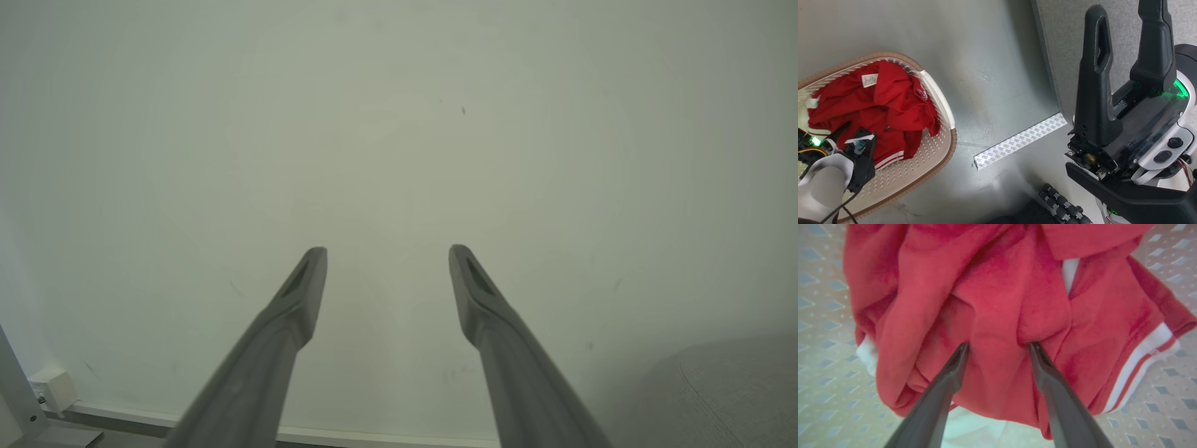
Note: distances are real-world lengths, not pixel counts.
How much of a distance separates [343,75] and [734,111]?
1.409 ft

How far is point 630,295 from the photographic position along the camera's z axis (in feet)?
1.23

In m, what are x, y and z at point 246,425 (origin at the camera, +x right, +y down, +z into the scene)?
(-0.029, 0.034, 0.057)

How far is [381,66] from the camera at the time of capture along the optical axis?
361 mm

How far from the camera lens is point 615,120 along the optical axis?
327 mm

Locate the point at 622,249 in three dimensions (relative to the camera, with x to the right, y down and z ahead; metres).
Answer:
(0.267, 0.002, 0.360)

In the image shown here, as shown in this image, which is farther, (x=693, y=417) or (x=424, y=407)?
(x=424, y=407)

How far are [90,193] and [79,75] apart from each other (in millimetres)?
186

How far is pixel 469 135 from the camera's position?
362 millimetres

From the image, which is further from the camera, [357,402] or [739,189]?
[357,402]

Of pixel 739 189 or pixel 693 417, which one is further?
pixel 739 189

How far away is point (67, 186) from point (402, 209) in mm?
600

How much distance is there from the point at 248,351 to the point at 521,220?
0.36 meters

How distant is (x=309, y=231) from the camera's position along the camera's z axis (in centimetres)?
44.0

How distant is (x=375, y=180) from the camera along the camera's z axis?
401 mm

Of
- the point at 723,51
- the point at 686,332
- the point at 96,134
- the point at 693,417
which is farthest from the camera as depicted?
the point at 96,134

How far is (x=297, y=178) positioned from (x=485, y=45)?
0.28 metres

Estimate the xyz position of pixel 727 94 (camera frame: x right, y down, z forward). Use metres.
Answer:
(0.340, -0.159, 0.297)

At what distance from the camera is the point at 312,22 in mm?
364

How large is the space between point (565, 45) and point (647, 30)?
8.1cm

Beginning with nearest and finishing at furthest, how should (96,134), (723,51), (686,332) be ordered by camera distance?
1. (723,51)
2. (686,332)
3. (96,134)

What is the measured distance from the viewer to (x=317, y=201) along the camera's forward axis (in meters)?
0.42

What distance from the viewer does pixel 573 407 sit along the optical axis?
5.9cm
